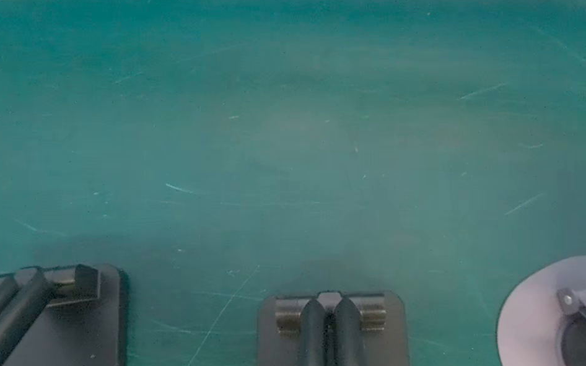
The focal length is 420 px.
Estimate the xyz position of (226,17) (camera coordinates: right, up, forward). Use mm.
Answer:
(-41, 94, 279)

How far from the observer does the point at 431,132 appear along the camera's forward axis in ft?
0.76

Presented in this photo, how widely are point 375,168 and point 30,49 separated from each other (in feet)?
0.75

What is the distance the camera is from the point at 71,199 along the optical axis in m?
0.24

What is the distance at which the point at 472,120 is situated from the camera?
232mm

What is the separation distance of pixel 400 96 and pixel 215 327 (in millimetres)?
155

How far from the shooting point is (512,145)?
0.22 meters

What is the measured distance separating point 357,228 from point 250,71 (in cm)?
11.2

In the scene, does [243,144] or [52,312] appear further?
[243,144]

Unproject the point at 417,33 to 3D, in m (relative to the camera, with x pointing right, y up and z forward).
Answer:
(0.075, 0.081, 0.259)

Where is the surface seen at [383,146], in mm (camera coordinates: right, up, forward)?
(50, 17, 231)

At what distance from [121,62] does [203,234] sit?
0.400 feet

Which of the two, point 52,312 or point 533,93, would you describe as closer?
point 52,312

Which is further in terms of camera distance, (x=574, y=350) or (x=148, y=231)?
(x=148, y=231)

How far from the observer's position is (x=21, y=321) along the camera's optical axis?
0.562 ft

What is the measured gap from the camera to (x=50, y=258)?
223 millimetres

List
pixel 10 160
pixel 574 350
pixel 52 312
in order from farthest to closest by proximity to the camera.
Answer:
pixel 10 160
pixel 52 312
pixel 574 350

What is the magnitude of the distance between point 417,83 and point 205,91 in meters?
0.12

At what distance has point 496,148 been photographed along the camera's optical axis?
0.733ft

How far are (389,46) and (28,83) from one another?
0.22 metres

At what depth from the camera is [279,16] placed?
27.5 centimetres

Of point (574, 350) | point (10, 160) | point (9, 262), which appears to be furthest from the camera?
point (10, 160)

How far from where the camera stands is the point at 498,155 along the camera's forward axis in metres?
0.22
